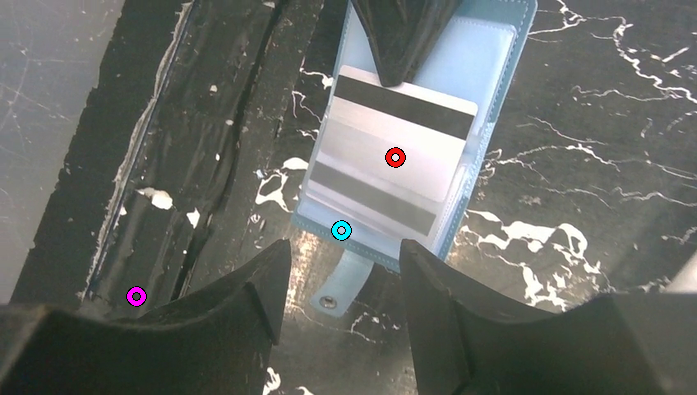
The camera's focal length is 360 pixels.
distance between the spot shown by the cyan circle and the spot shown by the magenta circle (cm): 15.9
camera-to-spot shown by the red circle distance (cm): 19.9
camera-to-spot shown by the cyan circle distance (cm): 22.8
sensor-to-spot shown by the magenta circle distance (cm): 25.4
